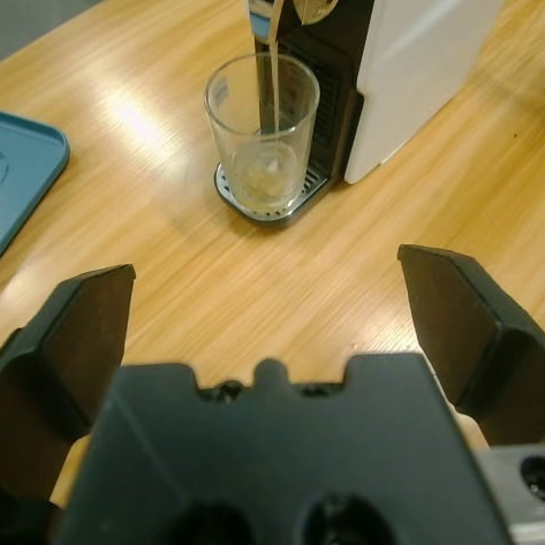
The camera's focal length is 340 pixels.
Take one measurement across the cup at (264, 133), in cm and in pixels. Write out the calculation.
Real span ≈ 6.3 cm
Endpoints: (213, 133), (311, 133)
Span in pixels = 311 − 213 = 98 px
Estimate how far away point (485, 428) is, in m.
0.08
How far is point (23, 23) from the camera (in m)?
1.62
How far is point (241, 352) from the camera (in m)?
0.27
